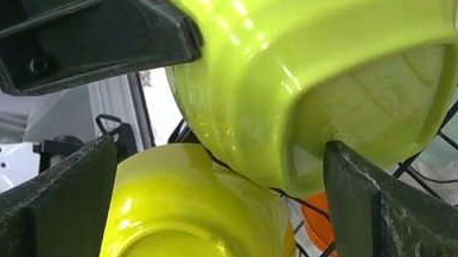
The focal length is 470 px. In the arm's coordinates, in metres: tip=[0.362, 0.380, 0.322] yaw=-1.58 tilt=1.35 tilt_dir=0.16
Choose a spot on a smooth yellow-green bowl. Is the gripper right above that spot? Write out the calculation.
Smooth yellow-green bowl: pixel (324, 2)
Going straight down, the gripper lands at: (219, 150)
Error right in the picture ≈ 0.049 m
Error up in the picture ≈ 0.028 m
Picture right, in the arm's axes = (cos(yaw), sin(yaw)) = (cos(-1.58), sin(-1.58)) = (-0.009, -1.000)
Picture up, in the arm's axes = (-sin(yaw), cos(yaw)) = (1.000, -0.009)
Move = error right × picture right + error up × picture up = 0.049 × (-0.009, -1.000) + 0.028 × (1.000, -0.009) = (0.028, -0.049) m
New position = tip + move = (0.362, 0.380) + (0.028, -0.049) = (0.390, 0.331) m
Distance to move = √(0.028² + (-0.049)²) = 0.056 m
Lined up (within 0.02 m)? 0.056 ≥ 0.02, so no
